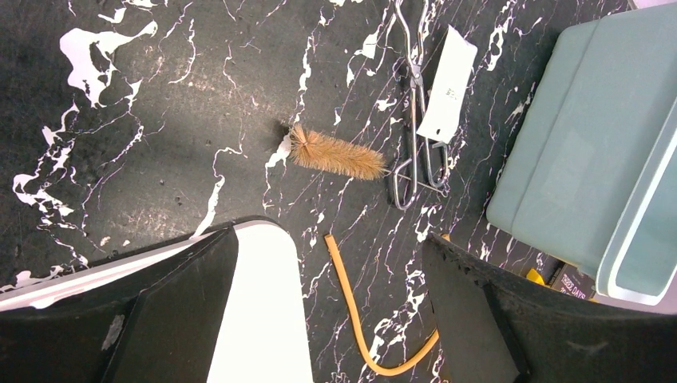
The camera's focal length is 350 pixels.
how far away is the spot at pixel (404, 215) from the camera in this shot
34.6 centimetres

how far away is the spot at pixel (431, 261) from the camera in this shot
13.4 centimetres

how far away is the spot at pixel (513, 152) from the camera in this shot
40.1 centimetres

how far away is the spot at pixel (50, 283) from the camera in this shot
19.8 centimetres

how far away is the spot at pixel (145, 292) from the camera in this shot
8.1 centimetres

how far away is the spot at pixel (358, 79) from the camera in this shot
27.4 centimetres

